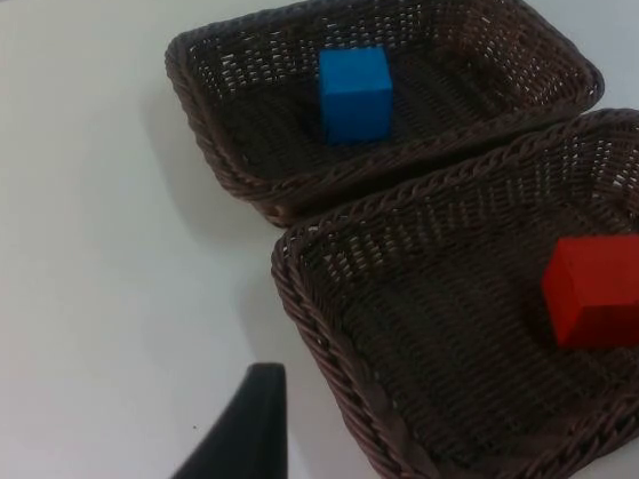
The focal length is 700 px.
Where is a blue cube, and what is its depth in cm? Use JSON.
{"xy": [354, 94], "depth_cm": 50.4}
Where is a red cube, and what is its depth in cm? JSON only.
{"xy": [604, 289], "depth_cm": 40.0}
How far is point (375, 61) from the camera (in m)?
0.523
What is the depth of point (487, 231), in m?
0.487
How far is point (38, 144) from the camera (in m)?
0.565
